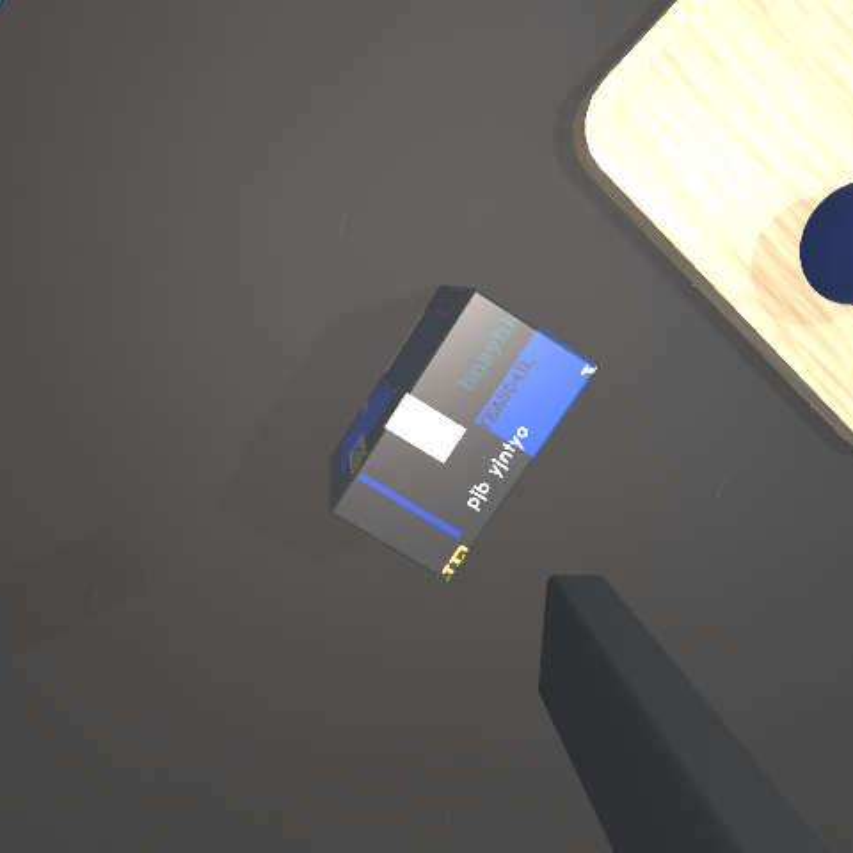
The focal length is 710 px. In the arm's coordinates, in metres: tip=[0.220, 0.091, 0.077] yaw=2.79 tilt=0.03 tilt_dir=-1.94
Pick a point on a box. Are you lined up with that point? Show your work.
Box: at (452, 427)
Spot straight below the gripper: (306, 429)
Gap right in the image: about 0.045 m
Gap up in the image: about 0.014 m
Image right, in the arm's axes = (cos(yaw), sin(yaw)) = (cos(2.79), sin(2.79)) = (-0.939, 0.344)
Image up, in the arm's axes = (-sin(yaw), cos(yaw)) = (-0.344, -0.939)
Move = gap right * image right + gap up * image up = 0.045 * (-0.939, 0.344) + 0.014 * (-0.344, -0.939) = (-0.047, 0.002) m
Goal = tip + move = (0.220, 0.091) + (-0.047, 0.002) = (0.173, 0.093) m
Length of the move = sqrt((-0.047)^2 + 0.002^2) = 0.047 m
Lined up (within 0.02 m)? 0.047 >= 0.02, so no
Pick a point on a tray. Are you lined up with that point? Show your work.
Tray: at (813, 123)
Spot straight below the gripper: (306, 429)
Gap right in the image: about 0.176 m
Gap up in the image: about 0.108 m
Image right, in the arm's axes = (cos(yaw), sin(yaw)) = (cos(2.79), sin(2.79)) = (-0.939, 0.344)
Image up, in the arm's axes = (-sin(yaw), cos(yaw)) = (-0.344, -0.939)
Move = gap right * image right + gap up * image up = 0.176 * (-0.939, 0.344) + 0.108 * (-0.344, -0.939) = (-0.202, -0.041) m
Goal = tip + move = (0.220, 0.091) + (-0.202, -0.041) = (0.018, 0.050) m
Length of the move = sqrt((-0.202)^2 + (-0.041)^2) = 0.206 m
Lined up (within 0.02 m)? 0.206 >= 0.02, so no
